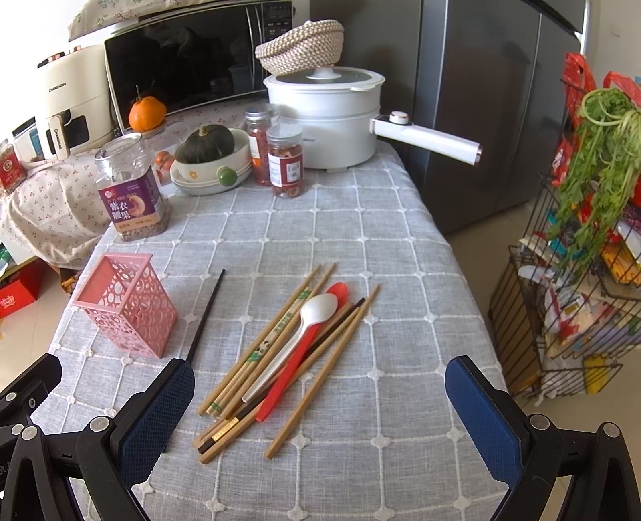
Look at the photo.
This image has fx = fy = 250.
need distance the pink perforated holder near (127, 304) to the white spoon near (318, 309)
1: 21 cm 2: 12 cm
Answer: 1
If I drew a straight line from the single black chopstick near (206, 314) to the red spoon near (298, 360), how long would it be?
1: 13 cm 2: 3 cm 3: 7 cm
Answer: 1
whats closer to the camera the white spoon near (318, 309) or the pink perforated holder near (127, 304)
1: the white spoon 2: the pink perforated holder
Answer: 2
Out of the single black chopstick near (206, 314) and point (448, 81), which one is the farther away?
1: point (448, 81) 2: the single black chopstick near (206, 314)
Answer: 1
